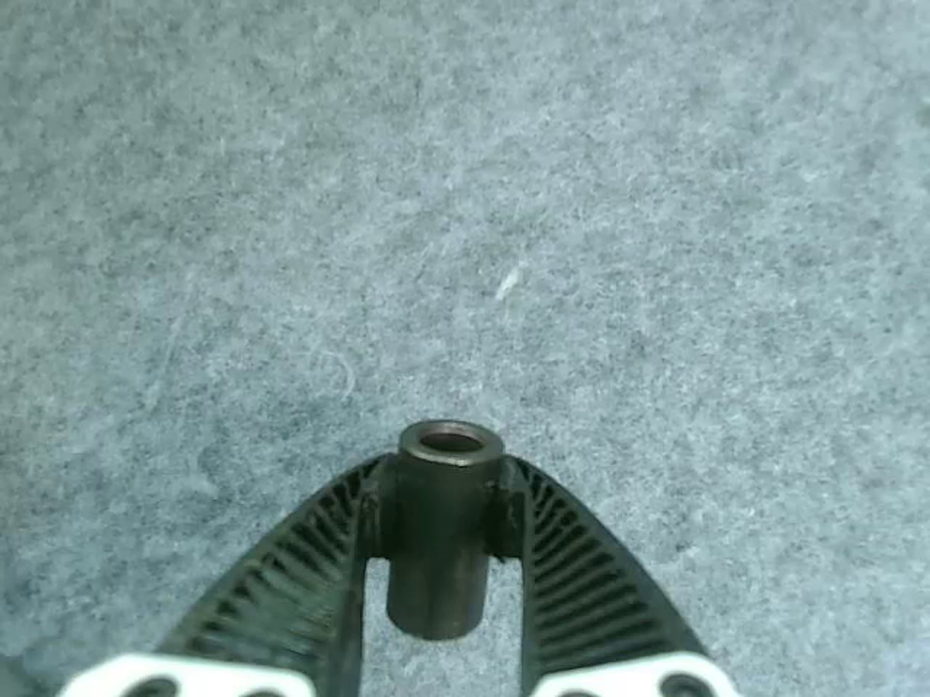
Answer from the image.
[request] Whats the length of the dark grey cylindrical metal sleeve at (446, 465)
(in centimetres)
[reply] My estimate is 3.9cm.
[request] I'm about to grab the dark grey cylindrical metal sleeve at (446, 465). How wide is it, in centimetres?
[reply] It measures about 1.6cm.
